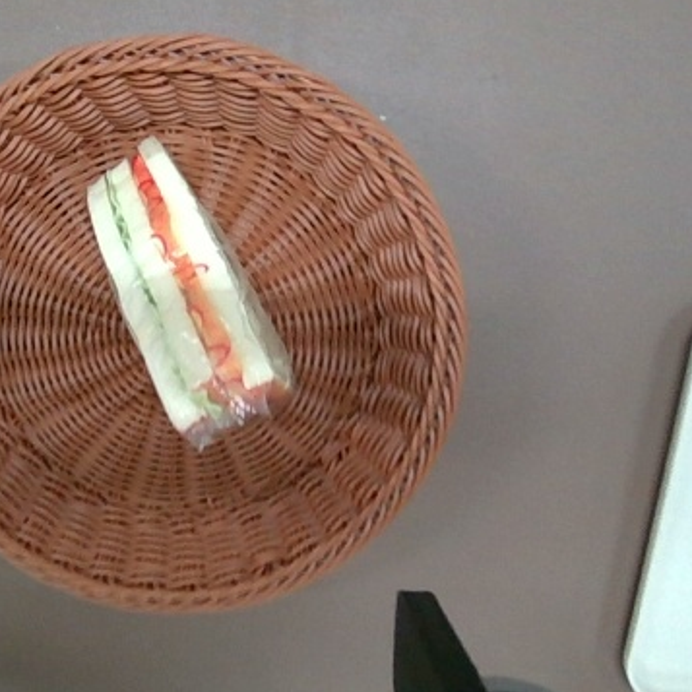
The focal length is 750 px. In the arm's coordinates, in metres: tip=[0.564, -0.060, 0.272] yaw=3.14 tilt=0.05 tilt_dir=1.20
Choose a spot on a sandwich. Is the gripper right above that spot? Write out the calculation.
Sandwich: at (202, 330)
Going straight down, the gripper lands at: (209, 419)
Gap right in the picture ≈ -0.003 m
Gap up in the picture ≈ 0.034 m
Picture right, in the arm's axes = (cos(yaw), sin(yaw)) = (cos(3.14), sin(3.14)) = (-1.000, 0.002)
Picture up, in the arm's axes = (-sin(yaw), cos(yaw)) = (-0.002, -1.000)
Move = gap right * picture right + gap up * picture up = -0.003 * (-1.000, 0.002) + 0.034 * (-0.002, -1.000) = (0.003, -0.034) m
New position = tip + move = (0.564, -0.060) + (0.003, -0.034) = (0.567, -0.094) m
Distance to move = sqrt(0.003^2 + (-0.034)^2) = 0.034 m
Lined up (within 0.02 m)? 0.034 >= 0.02, so no
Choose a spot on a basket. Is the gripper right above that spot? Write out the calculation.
Basket: at (33, 427)
Going straight down, the gripper lands at: (209, 419)
Gap right in the picture ≈ -0.107 m
Gap up in the picture ≈ -0.040 m
Picture right, in the arm's axes = (cos(yaw), sin(yaw)) = (cos(3.14), sin(3.14)) = (-1.000, 0.002)
Picture up, in the arm's axes = (-sin(yaw), cos(yaw)) = (-0.002, -1.000)
Move = gap right * picture right + gap up * picture up = -0.107 * (-1.000, 0.002) + (-0.040) * (-0.002, -1.000) = (0.107, 0.040) m
New position = tip + move = (0.564, -0.060) + (0.107, 0.040) = (0.671, -0.020) m
Distance to move = sqrt(0.107^2 + 0.040^2) = 0.114 m
Lined up (within 0.02 m)? 0.114 >= 0.02, so no
